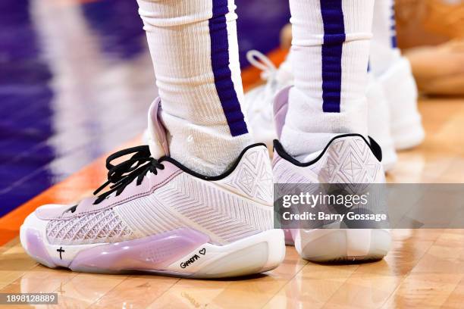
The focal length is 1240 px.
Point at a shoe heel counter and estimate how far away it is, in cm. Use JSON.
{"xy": [351, 163], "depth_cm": 151.3}
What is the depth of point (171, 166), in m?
1.49
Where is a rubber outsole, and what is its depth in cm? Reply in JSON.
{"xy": [161, 255], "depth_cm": 149.7}
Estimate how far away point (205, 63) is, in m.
1.44
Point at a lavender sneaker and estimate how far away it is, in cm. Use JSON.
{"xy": [164, 218], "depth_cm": 149.3}
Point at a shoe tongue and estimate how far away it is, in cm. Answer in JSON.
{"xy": [157, 131], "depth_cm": 149.6}
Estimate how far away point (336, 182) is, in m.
1.52
